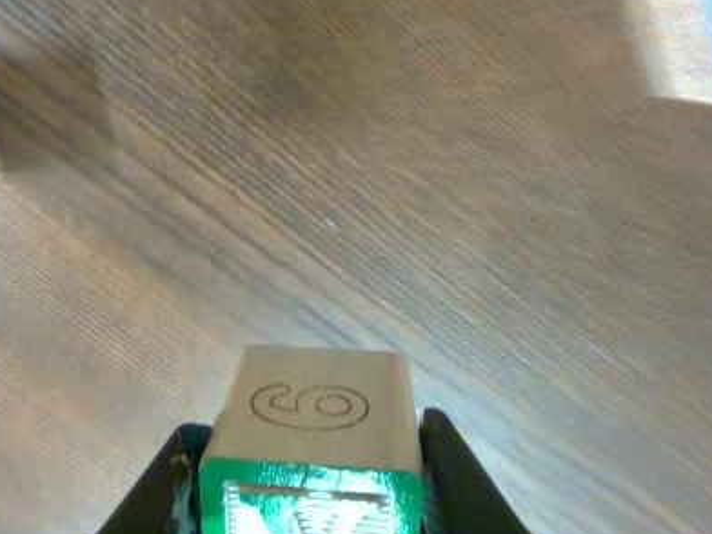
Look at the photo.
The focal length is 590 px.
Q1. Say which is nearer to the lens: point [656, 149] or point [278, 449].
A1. point [278, 449]

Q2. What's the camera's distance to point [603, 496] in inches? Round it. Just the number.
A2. 8

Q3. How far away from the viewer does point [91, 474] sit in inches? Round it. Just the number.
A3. 7

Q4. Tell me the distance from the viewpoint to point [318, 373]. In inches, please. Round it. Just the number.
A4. 4

